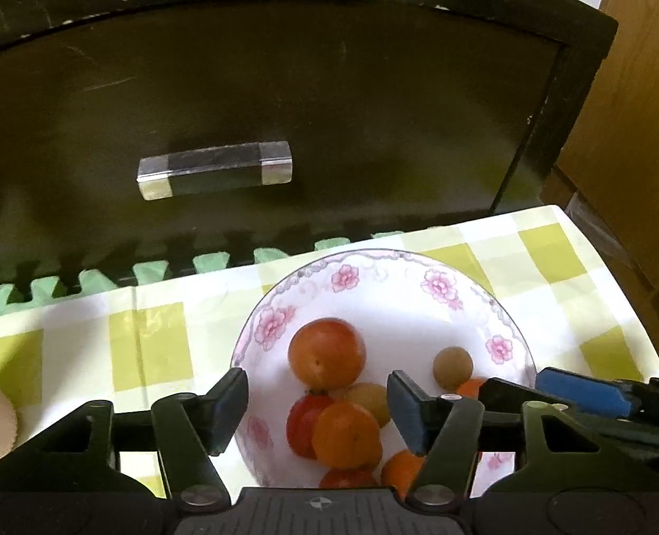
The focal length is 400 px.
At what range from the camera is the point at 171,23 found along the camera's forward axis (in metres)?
0.154

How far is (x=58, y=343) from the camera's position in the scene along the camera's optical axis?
0.223 metres

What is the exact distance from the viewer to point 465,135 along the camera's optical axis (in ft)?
0.838

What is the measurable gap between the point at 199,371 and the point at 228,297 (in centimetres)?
5.6

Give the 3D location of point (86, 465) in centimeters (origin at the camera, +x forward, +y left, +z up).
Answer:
(5.9, 4.7, -3.8)

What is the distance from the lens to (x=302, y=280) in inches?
9.54

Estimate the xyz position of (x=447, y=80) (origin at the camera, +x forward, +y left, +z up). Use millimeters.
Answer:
(217, -73, 116)

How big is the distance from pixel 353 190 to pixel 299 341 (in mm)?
118

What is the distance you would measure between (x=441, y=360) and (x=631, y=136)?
0.688 m

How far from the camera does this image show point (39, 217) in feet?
0.694

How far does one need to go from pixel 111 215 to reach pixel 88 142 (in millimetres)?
58

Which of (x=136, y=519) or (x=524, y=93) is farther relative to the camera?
(x=524, y=93)

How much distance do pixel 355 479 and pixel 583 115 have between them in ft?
2.798

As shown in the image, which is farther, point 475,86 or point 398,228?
point 398,228

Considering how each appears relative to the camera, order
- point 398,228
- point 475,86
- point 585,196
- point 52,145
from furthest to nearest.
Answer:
point 585,196
point 398,228
point 475,86
point 52,145

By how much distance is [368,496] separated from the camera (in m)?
0.059

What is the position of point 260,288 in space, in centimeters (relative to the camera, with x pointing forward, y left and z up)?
(27.0, 4.7, -1.5)

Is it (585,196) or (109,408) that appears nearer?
(109,408)

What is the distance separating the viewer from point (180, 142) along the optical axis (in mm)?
209

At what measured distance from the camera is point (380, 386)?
8.27 inches

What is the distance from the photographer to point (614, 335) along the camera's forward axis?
0.885 feet

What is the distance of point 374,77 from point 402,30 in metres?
0.033

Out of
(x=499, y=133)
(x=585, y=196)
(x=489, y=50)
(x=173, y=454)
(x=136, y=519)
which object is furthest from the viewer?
(x=585, y=196)
